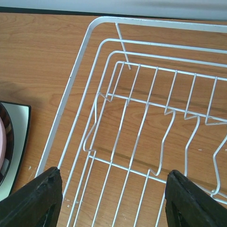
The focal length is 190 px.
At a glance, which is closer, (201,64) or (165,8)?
(201,64)

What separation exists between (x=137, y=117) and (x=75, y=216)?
0.646 ft

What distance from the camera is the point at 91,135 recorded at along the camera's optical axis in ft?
1.104

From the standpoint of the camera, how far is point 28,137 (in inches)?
14.61

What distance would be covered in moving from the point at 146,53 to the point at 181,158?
19.4cm

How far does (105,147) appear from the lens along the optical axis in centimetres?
32.3

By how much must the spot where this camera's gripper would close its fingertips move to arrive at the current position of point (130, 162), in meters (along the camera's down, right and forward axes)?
(0.042, 0.024, 0.187)

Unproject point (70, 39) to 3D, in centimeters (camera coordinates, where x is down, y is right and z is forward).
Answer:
(-15.9, -9.3, 39.9)

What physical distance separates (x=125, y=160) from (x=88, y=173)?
0.227 feet

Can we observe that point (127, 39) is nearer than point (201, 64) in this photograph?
No

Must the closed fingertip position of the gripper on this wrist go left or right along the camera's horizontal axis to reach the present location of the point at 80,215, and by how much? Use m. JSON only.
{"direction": "left", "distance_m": 0.056}

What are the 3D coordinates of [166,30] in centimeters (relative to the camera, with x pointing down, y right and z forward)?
(-15.4, 9.9, 34.1)

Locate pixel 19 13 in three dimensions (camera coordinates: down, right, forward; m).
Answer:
(-0.255, -0.240, 0.465)

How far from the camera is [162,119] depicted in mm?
308

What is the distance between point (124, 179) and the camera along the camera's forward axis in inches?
11.90

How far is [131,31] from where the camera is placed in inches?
14.25

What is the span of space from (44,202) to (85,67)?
32.5 cm

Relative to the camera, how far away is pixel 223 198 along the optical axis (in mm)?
260

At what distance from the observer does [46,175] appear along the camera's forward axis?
0.079 metres

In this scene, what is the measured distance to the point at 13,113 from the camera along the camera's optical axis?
36.8cm

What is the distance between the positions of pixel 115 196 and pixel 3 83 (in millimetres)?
352

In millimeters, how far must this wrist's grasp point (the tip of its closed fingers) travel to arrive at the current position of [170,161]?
217

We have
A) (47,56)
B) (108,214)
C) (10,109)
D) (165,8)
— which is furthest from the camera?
(47,56)

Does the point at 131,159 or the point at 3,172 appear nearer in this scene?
the point at 131,159

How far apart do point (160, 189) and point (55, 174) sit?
0.784 feet

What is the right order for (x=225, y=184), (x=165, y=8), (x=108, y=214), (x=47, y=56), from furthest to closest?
(x=47, y=56)
(x=165, y=8)
(x=108, y=214)
(x=225, y=184)

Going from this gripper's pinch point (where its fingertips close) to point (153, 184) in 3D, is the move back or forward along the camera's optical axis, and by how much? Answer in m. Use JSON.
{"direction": "forward", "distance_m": 0.193}
